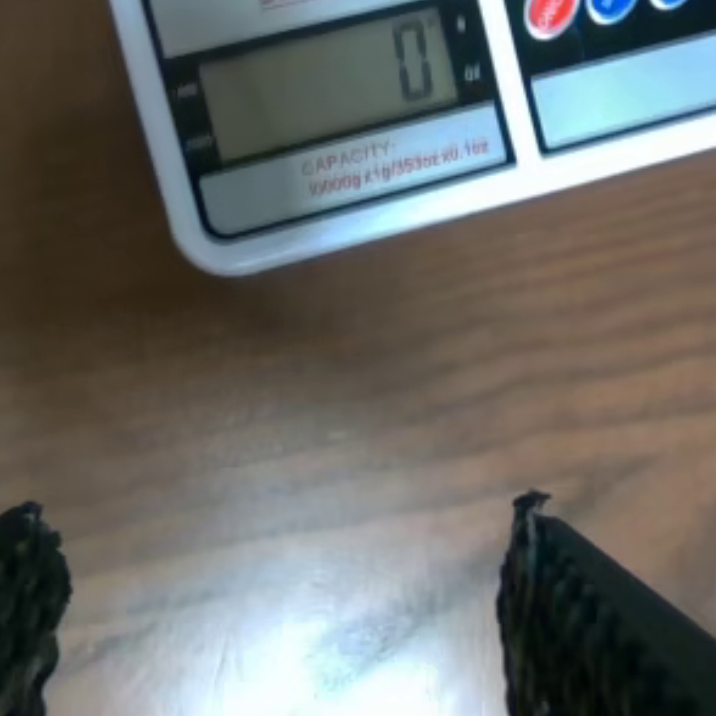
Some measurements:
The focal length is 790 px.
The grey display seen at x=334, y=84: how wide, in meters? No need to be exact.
0.02

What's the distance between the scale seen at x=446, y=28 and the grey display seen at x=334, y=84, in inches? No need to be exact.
1

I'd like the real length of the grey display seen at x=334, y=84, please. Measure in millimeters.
51

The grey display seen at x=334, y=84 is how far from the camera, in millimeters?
161

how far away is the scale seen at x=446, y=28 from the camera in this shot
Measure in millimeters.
163

